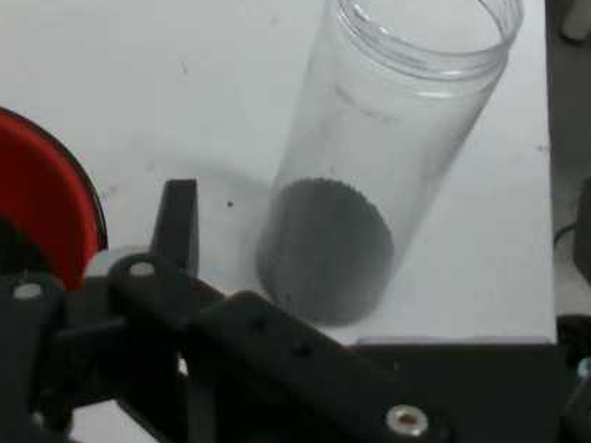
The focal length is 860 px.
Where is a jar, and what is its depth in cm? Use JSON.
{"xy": [421, 20], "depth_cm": 30.4}
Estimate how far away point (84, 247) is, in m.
0.340
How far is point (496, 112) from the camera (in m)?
0.500
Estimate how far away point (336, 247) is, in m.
0.347
